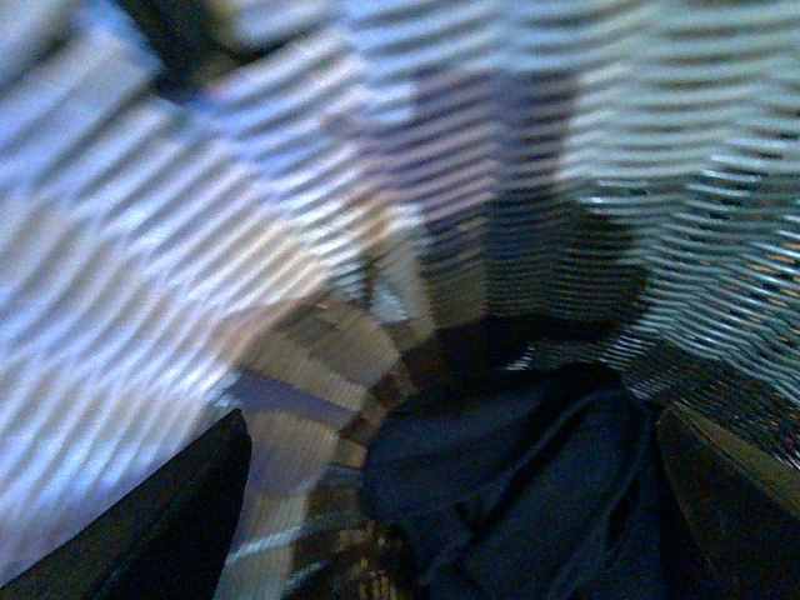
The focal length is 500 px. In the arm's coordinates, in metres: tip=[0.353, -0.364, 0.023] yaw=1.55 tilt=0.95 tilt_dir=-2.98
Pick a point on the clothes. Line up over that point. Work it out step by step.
Clothes: pixel (539, 486)
Where the gripper would land: (500, 484)
Error right in the picture ≈ 0.023 m
Error up in the picture ≈ -0.002 m
Picture right, in the arm's axes = (cos(yaw), sin(yaw)) = (cos(1.55), sin(1.55)) = (0.021, 1.000)
Picture up, in the arm's axes = (-sin(yaw), cos(yaw)) = (-1.000, 0.021)
Move = error right * picture right + error up * picture up = 0.023 * (0.021, 1.000) + (-0.002) * (-1.000, 0.021) = (0.002, 0.023) m
New position = tip + move = (0.353, -0.364) + (0.002, 0.023) = (0.355, -0.341) m
Distance to move = sqrt(0.002^2 + 0.023^2) = 0.023 m
Already lined up (within 0.02 m)? 0.023 >= 0.02, so no
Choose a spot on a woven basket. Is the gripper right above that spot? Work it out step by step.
Woven basket: pixel (188, 224)
Where the gripper would land: (500, 484)
Error right in the picture ≈ -0.069 m
Error up in the picture ≈ 0.055 m
Picture right, in the arm's axes = (cos(yaw), sin(yaw)) = (cos(1.55), sin(1.55)) = (0.021, 1.000)
Picture up, in the arm's axes = (-sin(yaw), cos(yaw)) = (-1.000, 0.021)
Move = error right * picture right + error up * picture up = -0.069 * (0.021, 1.000) + 0.055 * (-1.000, 0.021) = (-0.056, -0.068) m
New position = tip + move = (0.353, -0.364) + (-0.056, -0.068) = (0.297, -0.432) m
Distance to move = sqrt((-0.056)^2 + (-0.068)^2) = 0.088 m
Lined up (within 0.02 m)? 0.088 >= 0.02, so no
